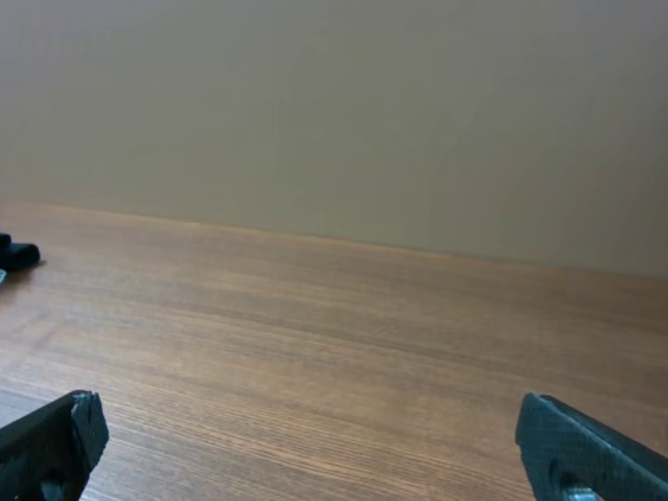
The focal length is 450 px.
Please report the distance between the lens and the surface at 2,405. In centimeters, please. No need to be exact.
34
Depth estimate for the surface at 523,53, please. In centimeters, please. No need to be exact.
49
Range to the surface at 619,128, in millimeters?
503
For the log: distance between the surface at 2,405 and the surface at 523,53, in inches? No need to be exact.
23
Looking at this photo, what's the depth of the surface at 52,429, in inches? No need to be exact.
3
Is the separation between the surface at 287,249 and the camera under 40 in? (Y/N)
Y
